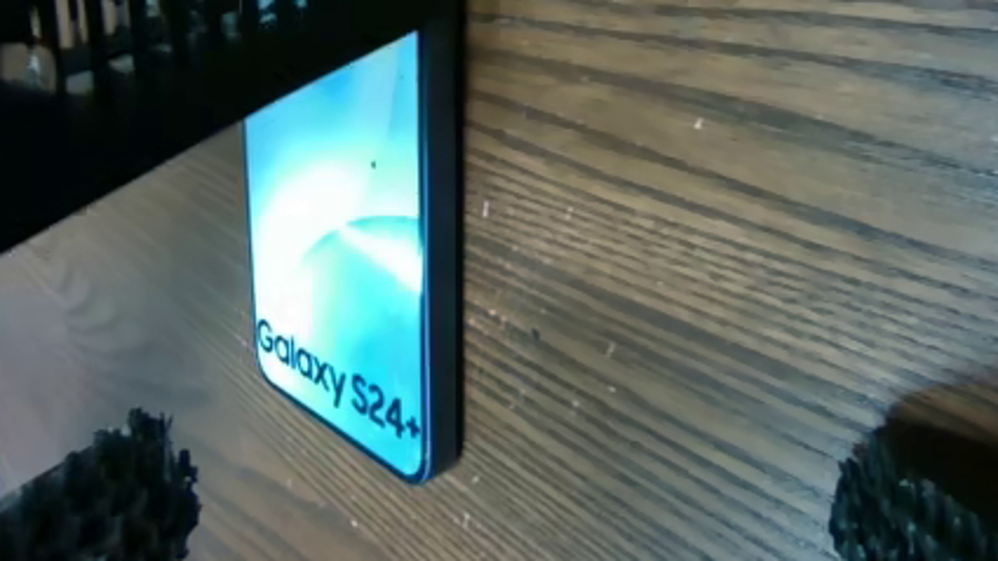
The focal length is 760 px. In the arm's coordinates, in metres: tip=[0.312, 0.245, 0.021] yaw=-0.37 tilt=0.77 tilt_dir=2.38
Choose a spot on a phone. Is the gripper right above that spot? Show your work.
Phone: at (353, 142)
Where the gripper would land: (670, 384)
Gap right in the picture ≈ -0.074 m
Gap up in the picture ≈ 0.033 m
Picture right, in the arm's axes = (cos(yaw), sin(yaw)) = (cos(-0.37), sin(-0.37)) = (0.932, -0.362)
Picture up, in the arm's axes = (-sin(yaw), cos(yaw)) = (0.362, 0.932)
Move = gap right × picture right + gap up × picture up = -0.074 × (0.932, -0.362) + 0.033 × (0.362, 0.932) = (-0.057, 0.058) m
Target = tip + move = (0.312, 0.245) + (-0.057, 0.058) = (0.255, 0.303) m
Distance to move = √((-0.057)² + 0.058²) = 0.081 m
Lined up (within 0.02 m)? 0.081 ≥ 0.02, so no
